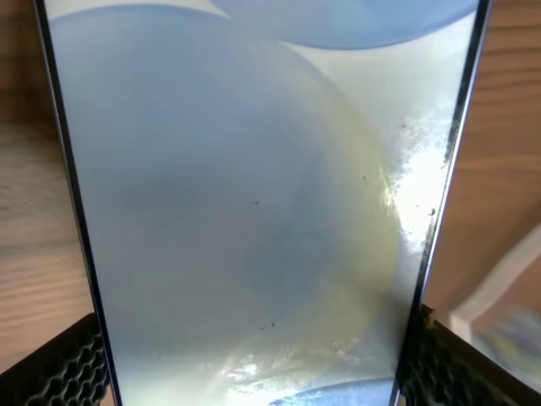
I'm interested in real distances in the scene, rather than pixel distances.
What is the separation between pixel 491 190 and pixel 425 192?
0.673 ft

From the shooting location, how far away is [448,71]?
0.069 meters

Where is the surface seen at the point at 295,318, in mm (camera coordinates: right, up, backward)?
(6, -27, -87)

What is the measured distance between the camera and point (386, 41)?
0.066 metres

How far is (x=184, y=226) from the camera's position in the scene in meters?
0.075

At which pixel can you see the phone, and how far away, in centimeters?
[251,193], 7.4 centimeters

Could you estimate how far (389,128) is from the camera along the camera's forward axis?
0.236 ft

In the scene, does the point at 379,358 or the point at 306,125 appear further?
the point at 379,358

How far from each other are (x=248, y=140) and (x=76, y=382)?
0.199 ft

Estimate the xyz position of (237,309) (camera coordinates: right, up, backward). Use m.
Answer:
(-0.008, -0.025, -0.084)

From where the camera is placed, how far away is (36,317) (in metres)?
0.129

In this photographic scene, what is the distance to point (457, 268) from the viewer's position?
33.2 cm

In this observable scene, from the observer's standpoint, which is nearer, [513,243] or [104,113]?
[104,113]

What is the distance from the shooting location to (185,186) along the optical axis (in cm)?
7.2

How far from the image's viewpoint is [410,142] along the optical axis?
0.074 metres

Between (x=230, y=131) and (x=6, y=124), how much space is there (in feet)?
0.192

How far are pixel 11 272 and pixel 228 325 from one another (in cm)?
7.8

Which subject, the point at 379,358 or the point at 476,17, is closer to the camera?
the point at 476,17
